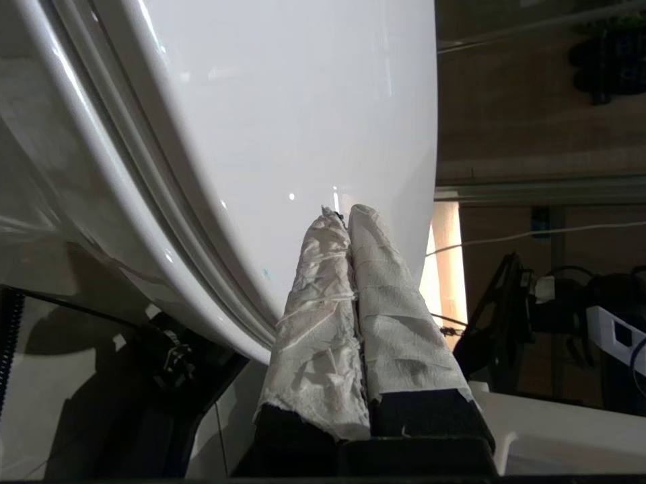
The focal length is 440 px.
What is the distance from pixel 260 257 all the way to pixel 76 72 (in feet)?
0.346

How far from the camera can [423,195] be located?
0.442 metres

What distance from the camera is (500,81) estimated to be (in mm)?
1724

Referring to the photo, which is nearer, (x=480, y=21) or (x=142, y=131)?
(x=142, y=131)

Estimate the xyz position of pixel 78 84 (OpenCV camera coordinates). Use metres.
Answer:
(-0.089, -0.057, 0.153)

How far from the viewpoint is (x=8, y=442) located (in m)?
0.501

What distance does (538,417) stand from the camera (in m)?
0.425

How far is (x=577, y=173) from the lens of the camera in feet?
4.100

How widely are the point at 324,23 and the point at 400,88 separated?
0.129 m

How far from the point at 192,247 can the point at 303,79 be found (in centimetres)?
10.9

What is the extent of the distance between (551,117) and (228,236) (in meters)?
1.762

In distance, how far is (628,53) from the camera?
149.3 centimetres

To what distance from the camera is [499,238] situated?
1.403 m

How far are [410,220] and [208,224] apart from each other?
25.8 cm

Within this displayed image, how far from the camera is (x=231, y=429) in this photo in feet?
1.561

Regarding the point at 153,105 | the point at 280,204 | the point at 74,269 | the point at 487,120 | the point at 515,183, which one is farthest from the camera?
the point at 487,120

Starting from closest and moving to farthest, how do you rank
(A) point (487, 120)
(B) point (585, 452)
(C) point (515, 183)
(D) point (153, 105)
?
(D) point (153, 105), (B) point (585, 452), (C) point (515, 183), (A) point (487, 120)

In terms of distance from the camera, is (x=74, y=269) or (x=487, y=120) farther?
(x=487, y=120)

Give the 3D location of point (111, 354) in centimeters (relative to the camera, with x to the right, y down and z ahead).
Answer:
(-31.1, 16.5, 62.0)

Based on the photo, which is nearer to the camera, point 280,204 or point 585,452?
point 280,204

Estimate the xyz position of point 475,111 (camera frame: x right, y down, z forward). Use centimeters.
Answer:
(60.3, -52.4, 178.5)

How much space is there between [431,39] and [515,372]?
487mm

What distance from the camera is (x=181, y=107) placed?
0.529ft
